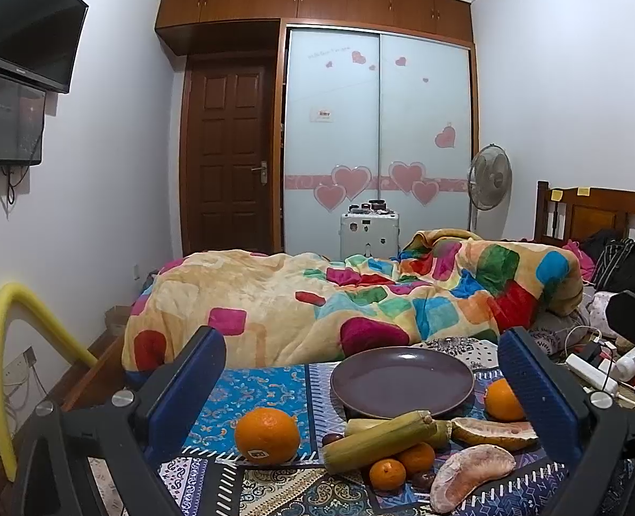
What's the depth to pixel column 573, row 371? 2.1 feet
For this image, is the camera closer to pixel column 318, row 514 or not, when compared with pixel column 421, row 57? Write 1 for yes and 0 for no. 1
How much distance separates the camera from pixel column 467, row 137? 7.3 feet
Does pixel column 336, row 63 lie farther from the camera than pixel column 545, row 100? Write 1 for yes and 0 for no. 1
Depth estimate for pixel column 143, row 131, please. 6.7 feet
